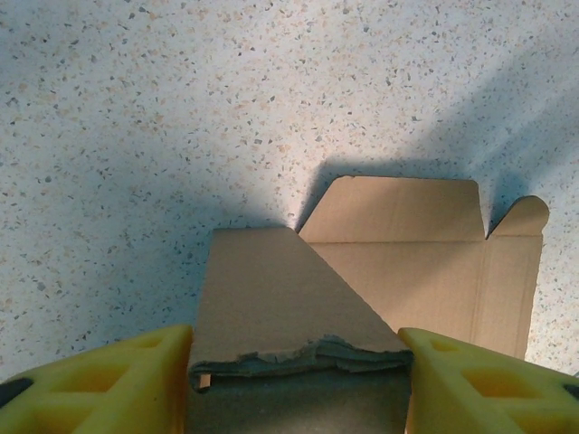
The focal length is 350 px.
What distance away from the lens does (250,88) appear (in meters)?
0.216

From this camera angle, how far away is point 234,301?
0.343 feet

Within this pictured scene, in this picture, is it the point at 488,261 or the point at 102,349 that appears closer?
the point at 102,349

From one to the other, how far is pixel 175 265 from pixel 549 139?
29.9cm

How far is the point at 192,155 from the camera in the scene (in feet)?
0.700

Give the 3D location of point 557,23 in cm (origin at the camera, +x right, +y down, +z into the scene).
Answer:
(20.2, -14.5, 26.3)

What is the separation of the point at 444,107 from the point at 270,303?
8.44 inches

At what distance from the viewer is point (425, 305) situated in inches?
10.60

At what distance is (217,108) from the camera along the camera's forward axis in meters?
0.213

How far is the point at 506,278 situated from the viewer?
283mm

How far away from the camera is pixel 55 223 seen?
20.1cm

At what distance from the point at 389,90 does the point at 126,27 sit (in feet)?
0.546

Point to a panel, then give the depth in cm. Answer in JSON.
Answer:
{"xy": [412, 272], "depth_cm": 26.1}

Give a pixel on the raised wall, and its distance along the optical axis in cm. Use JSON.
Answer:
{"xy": [263, 299], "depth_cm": 10.6}

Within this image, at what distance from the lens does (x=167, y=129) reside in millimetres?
208

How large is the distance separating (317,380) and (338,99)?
7.57 inches

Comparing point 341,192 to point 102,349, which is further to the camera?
point 341,192

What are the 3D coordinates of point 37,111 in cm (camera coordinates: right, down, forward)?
(-13.8, -5.7, 19.0)
